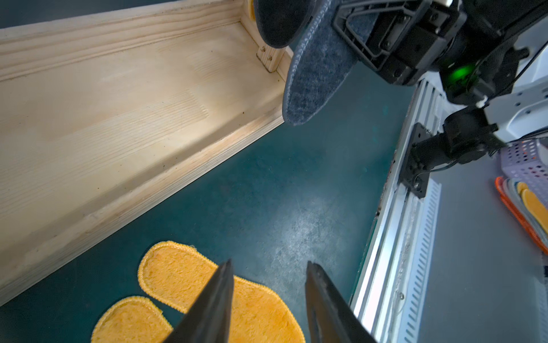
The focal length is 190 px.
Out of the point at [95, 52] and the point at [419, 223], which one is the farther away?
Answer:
The point at [419, 223]
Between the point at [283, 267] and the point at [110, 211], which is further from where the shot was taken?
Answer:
The point at [283, 267]
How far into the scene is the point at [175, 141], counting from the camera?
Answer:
28.3 cm
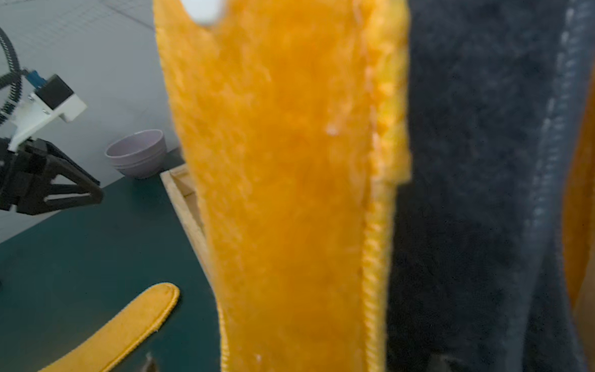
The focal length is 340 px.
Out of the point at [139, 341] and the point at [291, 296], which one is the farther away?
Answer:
The point at [139, 341]
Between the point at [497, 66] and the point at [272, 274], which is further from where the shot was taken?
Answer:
The point at [272, 274]
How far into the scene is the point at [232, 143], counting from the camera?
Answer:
7.9 cm
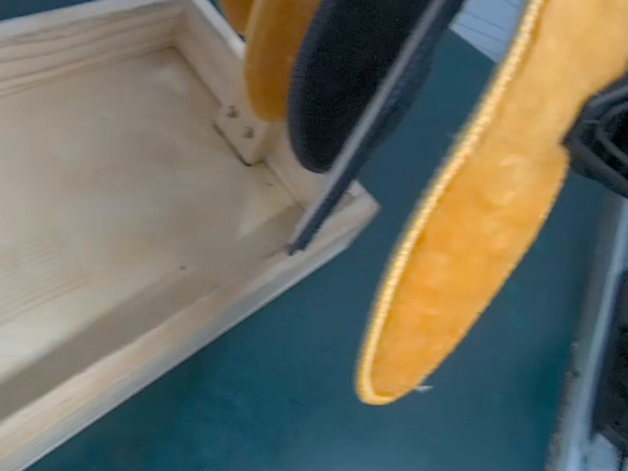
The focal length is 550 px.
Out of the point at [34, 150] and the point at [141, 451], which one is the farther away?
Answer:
The point at [34, 150]
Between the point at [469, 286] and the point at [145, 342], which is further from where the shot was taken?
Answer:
The point at [145, 342]
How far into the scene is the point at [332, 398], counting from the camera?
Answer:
37.8 cm
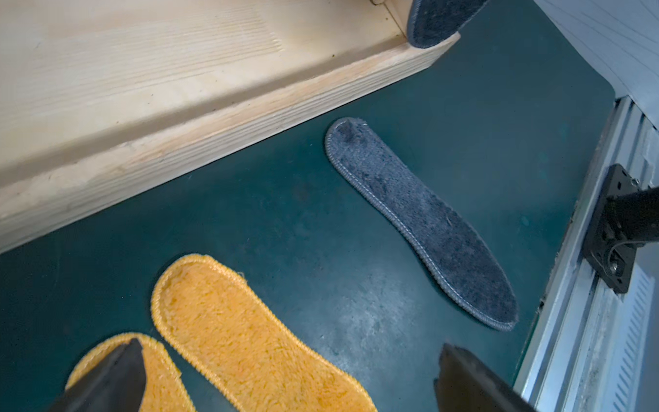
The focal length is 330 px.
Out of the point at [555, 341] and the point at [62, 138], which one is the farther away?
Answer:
The point at [555, 341]
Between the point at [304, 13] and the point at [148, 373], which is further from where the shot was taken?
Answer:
The point at [304, 13]
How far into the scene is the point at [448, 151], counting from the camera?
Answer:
39.8 cm
